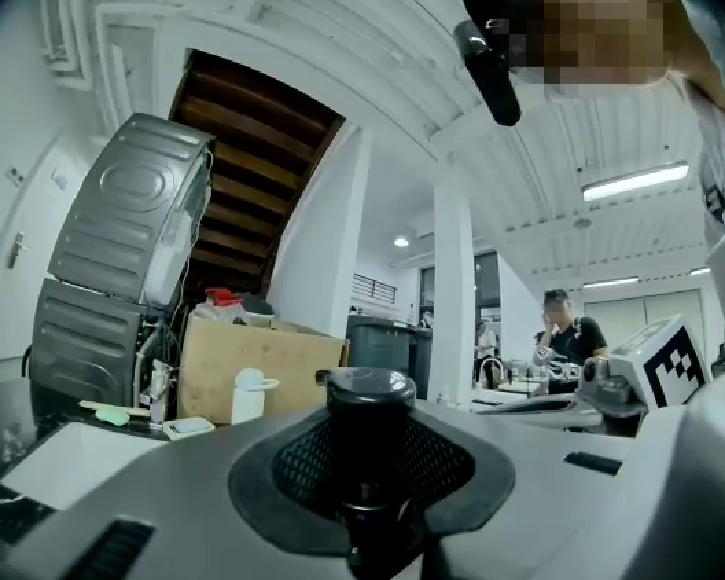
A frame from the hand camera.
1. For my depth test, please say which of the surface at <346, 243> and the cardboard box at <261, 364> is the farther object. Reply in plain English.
The surface at <346, 243>, by depth.
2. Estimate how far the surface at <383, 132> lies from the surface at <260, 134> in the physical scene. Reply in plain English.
It comes to 0.96 m.
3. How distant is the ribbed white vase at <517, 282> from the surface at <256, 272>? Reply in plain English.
The camera can't see the ribbed white vase from here.
